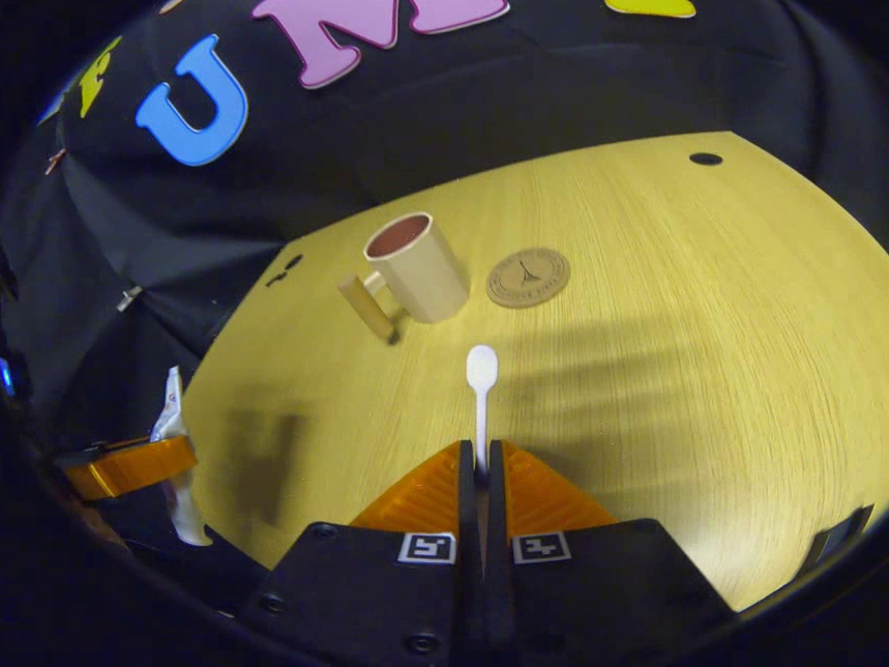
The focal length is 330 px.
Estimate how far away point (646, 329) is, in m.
0.235
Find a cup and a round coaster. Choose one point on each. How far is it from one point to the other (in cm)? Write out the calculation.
Cup: at (409, 254), depth ≈ 28.7 cm
Round coaster: at (529, 277), depth ≈ 33.7 cm
Difference in the image plane ≈ 11.7 cm
Depth difference = 33.7 − 28.7 = 5.0 cm
Straight-line distance = √(difference in the image plane² + depth difference²) = √(11.7² + 5.0²) = 12.7 cm
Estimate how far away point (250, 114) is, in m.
0.423
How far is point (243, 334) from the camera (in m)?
0.561
